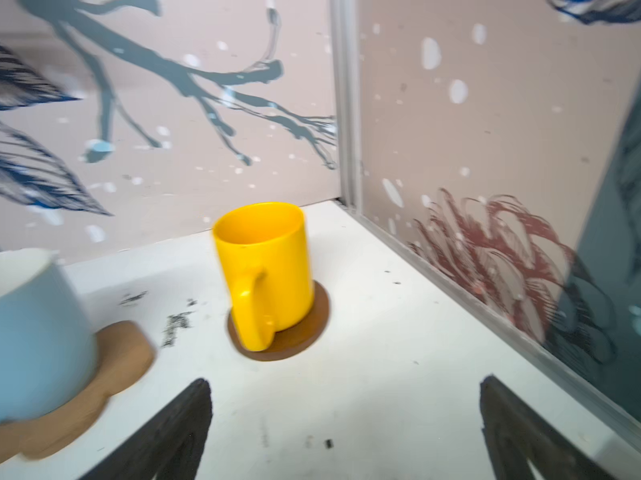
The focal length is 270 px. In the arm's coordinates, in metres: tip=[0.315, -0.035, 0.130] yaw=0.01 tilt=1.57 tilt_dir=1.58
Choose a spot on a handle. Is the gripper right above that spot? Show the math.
Handle: at (254, 321)
Where the gripper would land: below the picture
Gap right in the picture ≈ -0.067 m
Gap up in the picture ≈ 0.086 m
Picture right, in the arm's axes = (cos(yaw), sin(yaw)) = (cos(0.01), sin(0.01)) = (1.000, 0.010)
Picture up, in the arm's axes = (-sin(yaw), cos(yaw)) = (-0.010, 1.000)
Move = gap right × picture right + gap up × picture up = -0.067 × (1.000, 0.010) + 0.086 × (-0.010, 1.000) = (-0.068, 0.085) m
Target = tip + move = (0.315, -0.035) + (-0.068, 0.085) = (0.247, 0.050) m
Length of the move = √((-0.068)² + 0.085²) = 0.109 m
Lined up (within 0.02 m)? 0.109 ≥ 0.02, so no
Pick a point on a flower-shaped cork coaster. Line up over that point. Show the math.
Flower-shaped cork coaster: at (38, 437)
Where the gripper would land: below the picture
Gap right in the picture ≈ -0.229 m
Gap up in the picture ≈ 0.051 m
Picture right, in the arm's axes = (cos(yaw), sin(yaw)) = (cos(0.01), sin(0.01)) = (1.000, 0.010)
Picture up, in the arm's axes = (-sin(yaw), cos(yaw)) = (-0.010, 1.000)
Move = gap right × picture right + gap up × picture up = -0.229 × (1.000, 0.010) + 0.051 × (-0.010, 1.000) = (-0.230, 0.049) m
Target = tip + move = (0.315, -0.035) + (-0.230, 0.049) = (0.085, 0.014) m
Length of the move = √((-0.230)² + 0.049²) = 0.235 m
Already lined up (within 0.02 m)? 0.235 ≥ 0.02, so no
